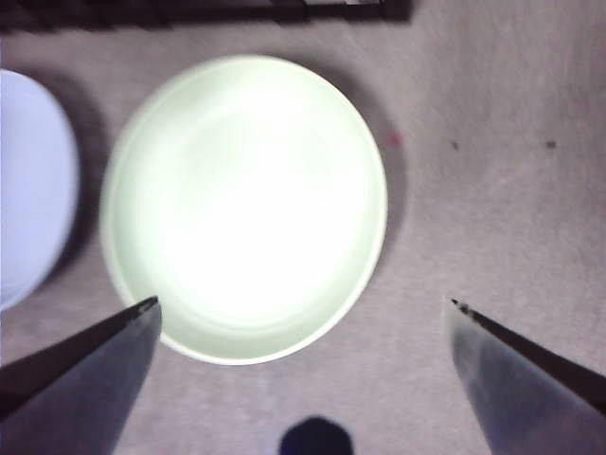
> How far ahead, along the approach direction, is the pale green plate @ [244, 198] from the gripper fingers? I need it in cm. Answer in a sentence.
To be level with the pale green plate @ [244, 198], the gripper must still advance 17.3 cm.
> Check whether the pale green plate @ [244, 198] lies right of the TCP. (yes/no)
no
